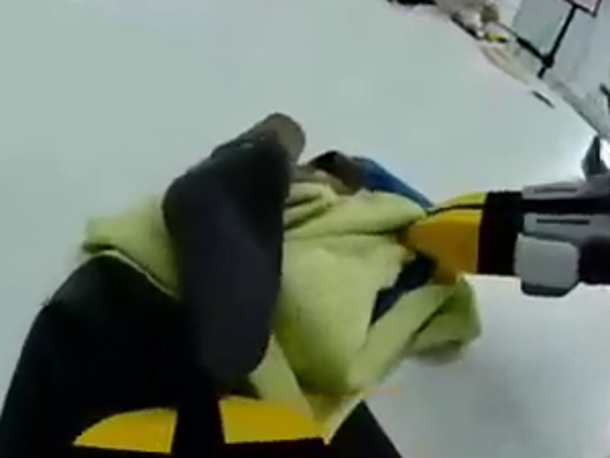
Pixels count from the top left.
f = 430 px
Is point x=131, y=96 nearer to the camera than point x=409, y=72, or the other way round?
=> Point x=131, y=96.
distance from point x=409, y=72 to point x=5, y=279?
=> About 58.7 centimeters.
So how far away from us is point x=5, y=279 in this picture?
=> About 14.4 centimeters.
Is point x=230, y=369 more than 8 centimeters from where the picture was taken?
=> Yes.
